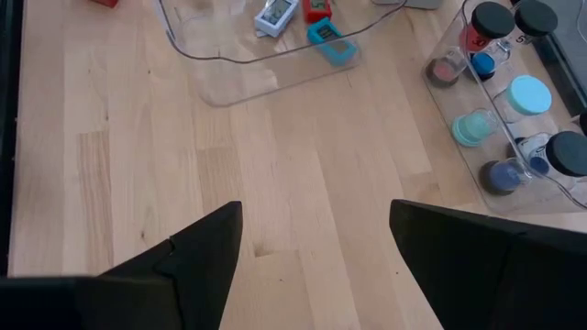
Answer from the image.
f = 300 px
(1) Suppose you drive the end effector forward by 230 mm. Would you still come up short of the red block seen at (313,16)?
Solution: yep
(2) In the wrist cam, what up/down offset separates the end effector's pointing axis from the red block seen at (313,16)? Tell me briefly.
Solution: Should be 102 mm up.
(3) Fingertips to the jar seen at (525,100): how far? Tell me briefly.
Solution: Roughly 306 mm.
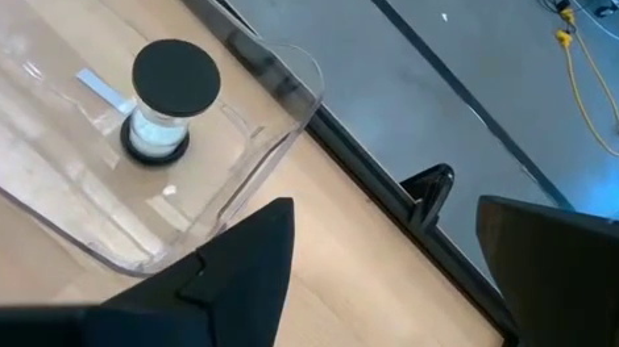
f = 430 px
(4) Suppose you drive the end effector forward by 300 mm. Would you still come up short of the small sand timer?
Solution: nope
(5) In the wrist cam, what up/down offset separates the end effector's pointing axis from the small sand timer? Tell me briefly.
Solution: Should be 10 mm up.
